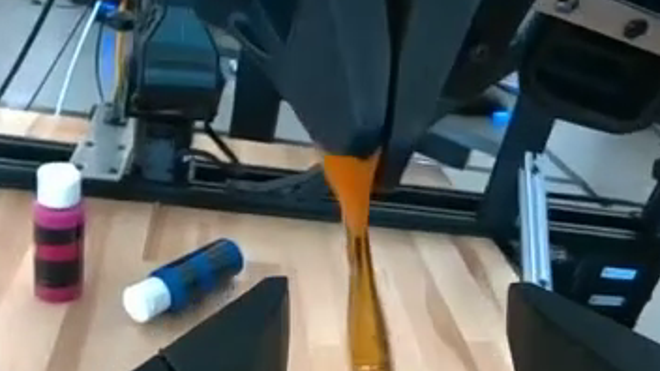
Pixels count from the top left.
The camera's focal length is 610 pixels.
which is deeper pixel (x=8, y=190) or pixel (x=135, y=358)
Pixel (x=8, y=190) is the more distant one.
Distance, pixel (x=362, y=25) to pixel (x=17, y=360)?
~38.2 centimetres
Pixel (x=17, y=360) — depth?
Looks like 38.8 centimetres.
